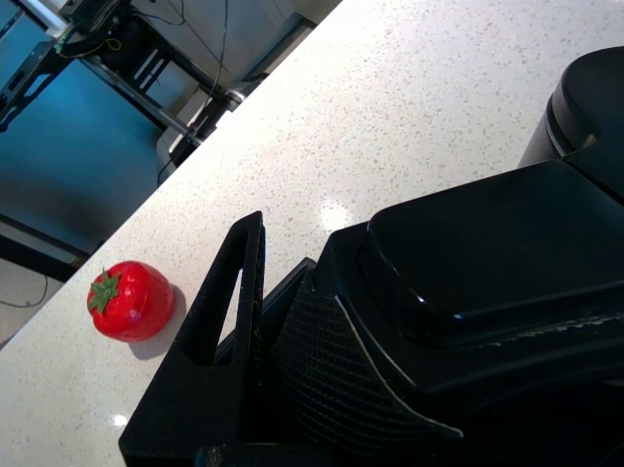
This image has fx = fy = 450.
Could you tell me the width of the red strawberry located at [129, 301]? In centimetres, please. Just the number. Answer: 8.1
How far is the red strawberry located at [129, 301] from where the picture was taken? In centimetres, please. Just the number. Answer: 40.4
